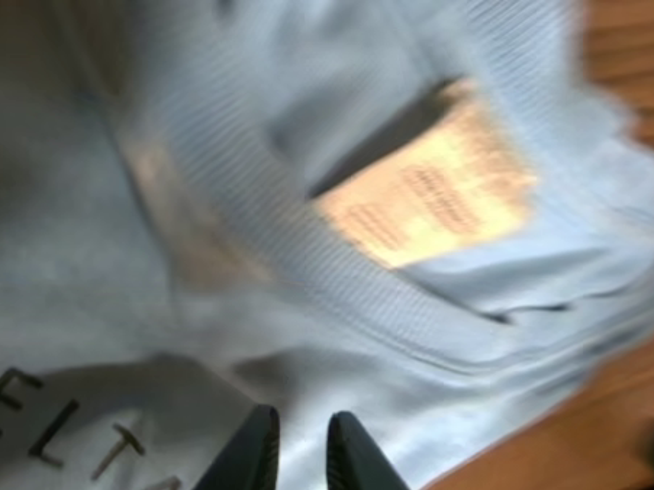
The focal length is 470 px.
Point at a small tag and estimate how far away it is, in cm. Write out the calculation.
Position in the image: (435, 200)
Edge pixels: (370, 255), (504, 140)
Size in the image = sqrt((504 - 370)**2 + (255 - 140)**2) = 177 px
True size ~ 5.0 cm
Depth = focal length * true size / size in the image = 470 * 5.0 / 177 = 13.3 cm
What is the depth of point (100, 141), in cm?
10.2
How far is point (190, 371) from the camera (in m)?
0.143
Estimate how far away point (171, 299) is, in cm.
12.7
